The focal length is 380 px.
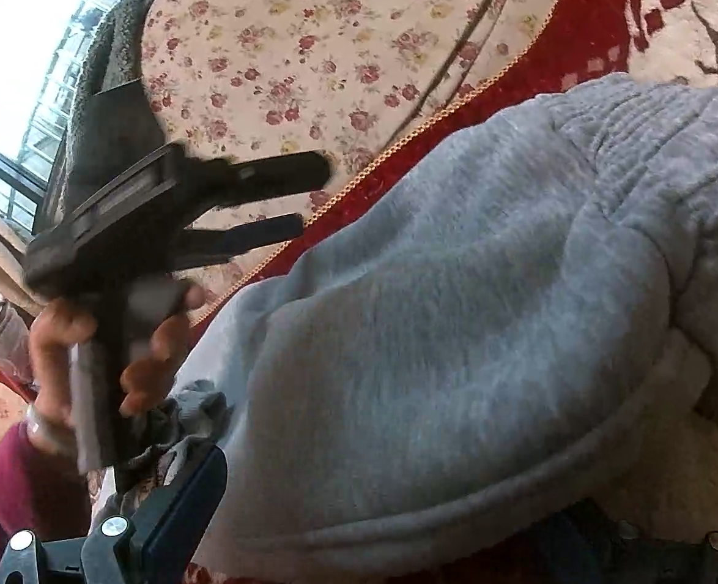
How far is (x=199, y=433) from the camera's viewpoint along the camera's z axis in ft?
0.779

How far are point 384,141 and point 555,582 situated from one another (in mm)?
428

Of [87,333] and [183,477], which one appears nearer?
[183,477]

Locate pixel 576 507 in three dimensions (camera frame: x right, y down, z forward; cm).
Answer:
(6.3, 6.0, 8.2)

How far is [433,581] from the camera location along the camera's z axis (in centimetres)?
9.7

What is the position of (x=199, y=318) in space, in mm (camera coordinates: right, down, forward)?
(-278, 39, 613)

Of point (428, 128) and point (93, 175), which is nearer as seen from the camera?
point (93, 175)

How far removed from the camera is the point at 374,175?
425mm

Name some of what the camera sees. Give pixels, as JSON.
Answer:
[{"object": "window", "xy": [6, 43]}, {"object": "pants", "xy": [465, 337]}]

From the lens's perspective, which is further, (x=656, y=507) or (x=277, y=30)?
(x=277, y=30)

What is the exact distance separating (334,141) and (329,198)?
0.073 metres

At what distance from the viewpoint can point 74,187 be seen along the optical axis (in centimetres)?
14.5

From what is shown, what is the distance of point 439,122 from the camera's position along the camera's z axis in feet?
1.254

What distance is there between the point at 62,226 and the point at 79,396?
0.293 ft

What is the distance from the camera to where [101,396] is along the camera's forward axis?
158mm

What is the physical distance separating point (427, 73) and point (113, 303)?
0.381m

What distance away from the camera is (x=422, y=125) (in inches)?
15.45

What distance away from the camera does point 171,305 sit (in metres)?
0.178
